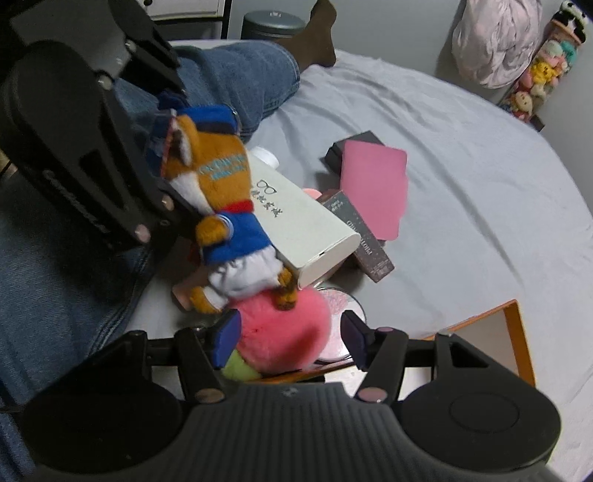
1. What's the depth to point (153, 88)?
14.1 centimetres
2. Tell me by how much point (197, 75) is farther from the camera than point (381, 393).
14.8 centimetres
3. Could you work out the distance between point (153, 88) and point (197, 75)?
8.4 centimetres
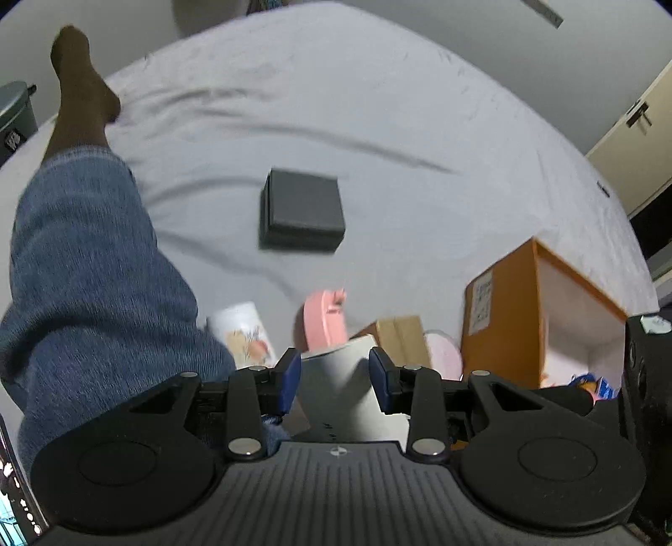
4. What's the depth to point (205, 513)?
3.6 centimetres
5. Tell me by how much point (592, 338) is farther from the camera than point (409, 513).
28.4 centimetres
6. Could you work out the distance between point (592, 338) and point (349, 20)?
84.4 centimetres
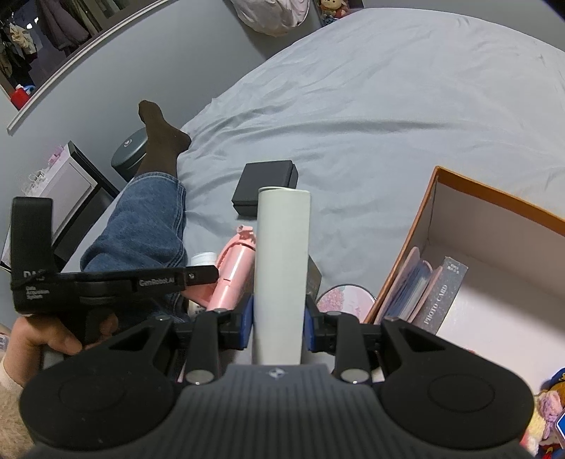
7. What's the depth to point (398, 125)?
32.1 centimetres
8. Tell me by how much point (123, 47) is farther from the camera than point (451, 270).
61.3 centimetres
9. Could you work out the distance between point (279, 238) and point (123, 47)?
127.4 centimetres
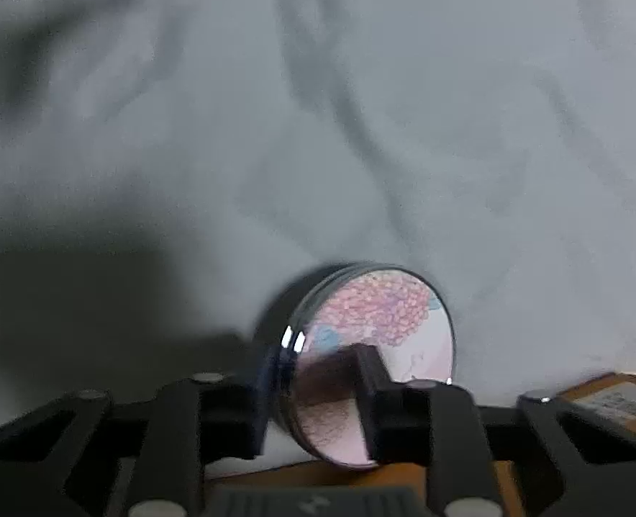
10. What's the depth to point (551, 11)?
17.9 centimetres
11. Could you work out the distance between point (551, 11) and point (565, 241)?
8.9 centimetres
